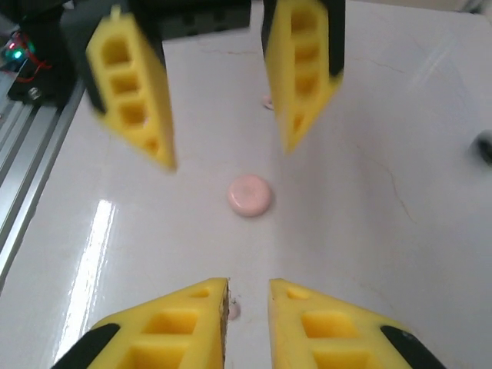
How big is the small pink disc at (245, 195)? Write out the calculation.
Actual span ≈ 4.7 cm
Endpoints: (227, 195), (270, 195)
Span in the image = 270 − 227 = 43 px
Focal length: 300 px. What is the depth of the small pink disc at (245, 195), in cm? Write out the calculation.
Distance = focal length × actual span / span in the image = 300 × 4.7 / 43 = 32.8 cm
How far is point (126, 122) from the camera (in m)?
0.124
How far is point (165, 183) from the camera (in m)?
0.348
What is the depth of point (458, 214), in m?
0.363
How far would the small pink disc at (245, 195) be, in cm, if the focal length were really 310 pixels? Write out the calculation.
Distance = focal length × actual span / span in the image = 310 × 4.7 / 43 = 33.9 cm
